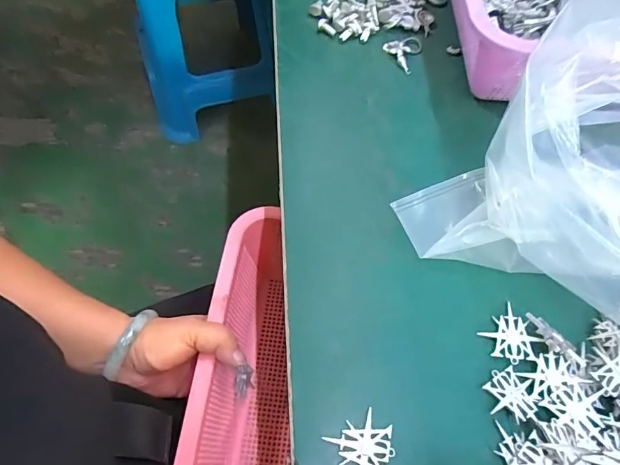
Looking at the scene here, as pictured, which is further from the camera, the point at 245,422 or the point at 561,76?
the point at 245,422

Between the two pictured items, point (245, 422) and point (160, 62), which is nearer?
point (245, 422)

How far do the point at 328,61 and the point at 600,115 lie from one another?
0.22 m

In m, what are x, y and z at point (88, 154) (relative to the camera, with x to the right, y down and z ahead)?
(-0.592, -0.209, 1.164)

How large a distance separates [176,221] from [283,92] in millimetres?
829

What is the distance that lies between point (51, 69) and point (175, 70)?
0.46 m

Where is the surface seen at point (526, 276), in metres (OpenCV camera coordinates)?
(0.154, 0.031, 0.294)

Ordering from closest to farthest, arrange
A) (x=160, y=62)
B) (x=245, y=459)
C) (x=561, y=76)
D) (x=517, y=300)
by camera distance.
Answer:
1. (x=561, y=76)
2. (x=517, y=300)
3. (x=245, y=459)
4. (x=160, y=62)

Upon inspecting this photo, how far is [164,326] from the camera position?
0.33 meters

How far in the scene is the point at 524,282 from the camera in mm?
292

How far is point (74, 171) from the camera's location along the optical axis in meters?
1.14

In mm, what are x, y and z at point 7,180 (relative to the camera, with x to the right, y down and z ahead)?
(-767, -130, 1106)

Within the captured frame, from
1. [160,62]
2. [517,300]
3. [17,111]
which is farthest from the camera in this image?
[17,111]

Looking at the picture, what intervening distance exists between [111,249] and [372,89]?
2.984 ft

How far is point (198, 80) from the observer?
1.09 meters

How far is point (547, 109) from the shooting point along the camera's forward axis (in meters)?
0.24

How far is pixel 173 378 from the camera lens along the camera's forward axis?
1.157 ft

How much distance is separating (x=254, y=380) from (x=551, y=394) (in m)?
0.25

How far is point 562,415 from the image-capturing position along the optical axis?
0.24 meters

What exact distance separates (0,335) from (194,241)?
88.3 centimetres

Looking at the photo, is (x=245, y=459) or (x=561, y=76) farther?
(x=245, y=459)

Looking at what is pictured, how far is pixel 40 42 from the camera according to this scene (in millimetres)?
1368

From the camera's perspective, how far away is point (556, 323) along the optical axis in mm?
282
